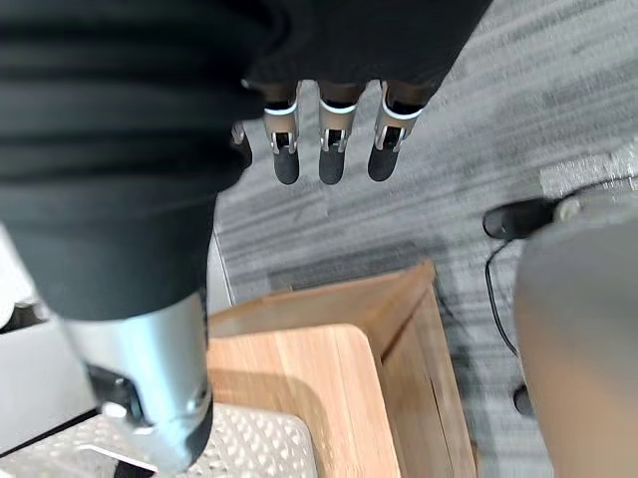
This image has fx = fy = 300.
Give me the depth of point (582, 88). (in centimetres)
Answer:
47.1 cm
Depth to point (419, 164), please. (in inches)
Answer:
23.4 in
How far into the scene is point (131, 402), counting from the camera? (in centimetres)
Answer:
6.0 cm
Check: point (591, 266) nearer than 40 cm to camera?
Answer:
yes
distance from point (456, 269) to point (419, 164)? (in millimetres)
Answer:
218 mm
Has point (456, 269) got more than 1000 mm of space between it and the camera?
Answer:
no
